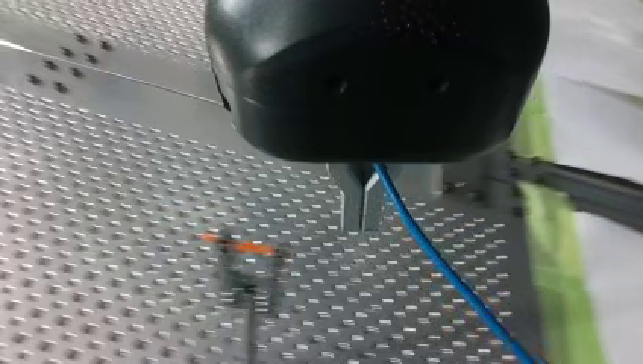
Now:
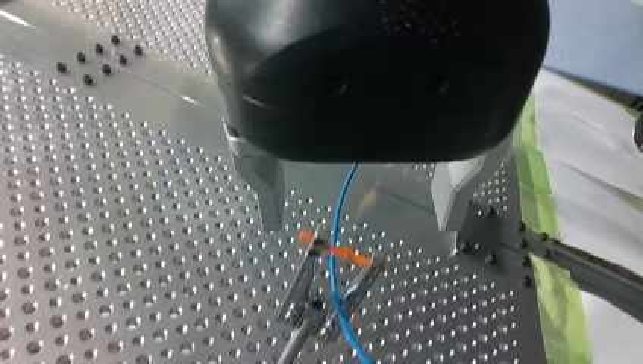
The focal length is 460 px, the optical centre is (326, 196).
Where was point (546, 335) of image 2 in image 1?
[537, 263]
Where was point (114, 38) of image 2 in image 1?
[79, 37]
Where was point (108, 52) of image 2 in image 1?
[76, 53]
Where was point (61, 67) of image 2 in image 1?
[34, 79]
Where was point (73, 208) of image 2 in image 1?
[61, 216]
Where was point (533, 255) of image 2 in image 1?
[523, 183]
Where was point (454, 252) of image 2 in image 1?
[437, 195]
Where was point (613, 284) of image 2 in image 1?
[614, 198]
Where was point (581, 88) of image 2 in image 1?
out of view
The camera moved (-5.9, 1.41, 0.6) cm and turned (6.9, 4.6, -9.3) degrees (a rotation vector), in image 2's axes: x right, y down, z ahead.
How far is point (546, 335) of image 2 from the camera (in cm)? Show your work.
Same point in image 1: (537, 263)
Lens distortion: small
Corrected for the turn = (537, 263) rotated by (-6.9, -4.6, 9.3) degrees = (481, 348)
Disparity in x = 481 - 546 = -65 px
Pixels from centre = 481 - 326 = 155 px
Depth = (focal length × move right - pixels from centre × move ahead) / disparity = (460 × (-5.9) - 155 × 0.6) / (-65) = (-2714 - 93) / (-65) = -2807 / (-65) = 43.2 cm
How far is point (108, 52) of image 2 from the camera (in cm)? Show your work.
Same point in image 1: (76, 53)
Lens distortion: small
Corrected for the turn = (76, 53) rotated by (-6.9, -4.6, 9.3) degrees = (59, 65)
Disparity in x = 59 - 108 = -49 px
Pixels from centre = 59 - 326 = -267 px
Depth = (focal length × move right - pixels from centre × move ahead) / disparity = (460 × (-5.9) - (-267) × 0.6) / (-49) = (-2714 - (-160.2)) / (-49) = -2553.8 / (-49) = 52.1 cm
